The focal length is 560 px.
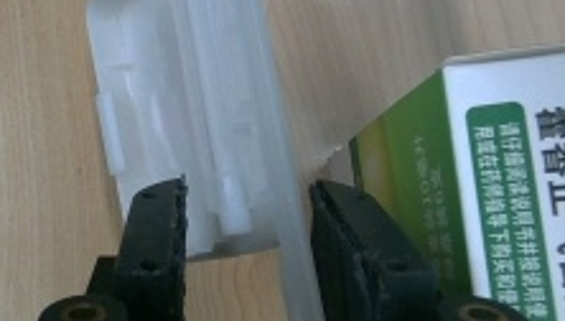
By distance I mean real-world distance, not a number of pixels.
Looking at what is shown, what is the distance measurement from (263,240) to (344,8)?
5.53 inches

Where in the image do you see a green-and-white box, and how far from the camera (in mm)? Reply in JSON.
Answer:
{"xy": [553, 230], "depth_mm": 91}

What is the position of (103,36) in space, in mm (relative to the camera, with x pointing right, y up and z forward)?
(-45, 31, 136)

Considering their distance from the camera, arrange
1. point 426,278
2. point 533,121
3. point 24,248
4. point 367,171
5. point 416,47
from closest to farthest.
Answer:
point 426,278 < point 533,121 < point 367,171 < point 24,248 < point 416,47

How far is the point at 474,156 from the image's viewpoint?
92 millimetres

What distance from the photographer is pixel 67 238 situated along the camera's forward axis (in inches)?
6.82

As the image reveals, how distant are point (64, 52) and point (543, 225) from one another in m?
0.154

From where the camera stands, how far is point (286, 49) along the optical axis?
19.2cm

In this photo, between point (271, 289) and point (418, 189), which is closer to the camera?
point (418, 189)

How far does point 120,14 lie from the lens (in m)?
0.133

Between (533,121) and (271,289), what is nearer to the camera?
(533,121)

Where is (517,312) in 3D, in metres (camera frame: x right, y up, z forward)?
(0.035, -0.023, 0.088)

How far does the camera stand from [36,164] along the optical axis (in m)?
0.176

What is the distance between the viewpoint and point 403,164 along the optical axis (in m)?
0.112

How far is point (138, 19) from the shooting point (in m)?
0.128

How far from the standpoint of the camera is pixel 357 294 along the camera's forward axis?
0.077 meters

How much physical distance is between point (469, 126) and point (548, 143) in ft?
0.039

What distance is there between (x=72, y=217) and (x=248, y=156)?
11.1cm
